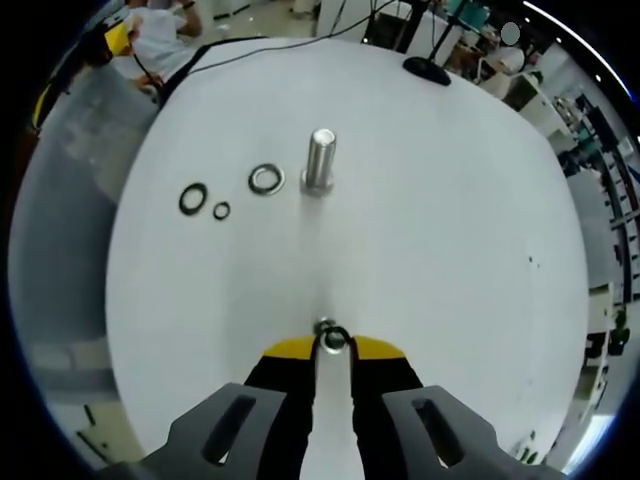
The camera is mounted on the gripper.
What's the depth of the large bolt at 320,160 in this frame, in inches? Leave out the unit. 5.8
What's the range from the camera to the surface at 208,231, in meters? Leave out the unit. 0.172
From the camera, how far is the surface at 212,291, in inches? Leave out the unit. 6.3
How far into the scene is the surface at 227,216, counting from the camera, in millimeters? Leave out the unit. 177
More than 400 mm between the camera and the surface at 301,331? nope
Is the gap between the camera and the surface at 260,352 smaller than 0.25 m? yep
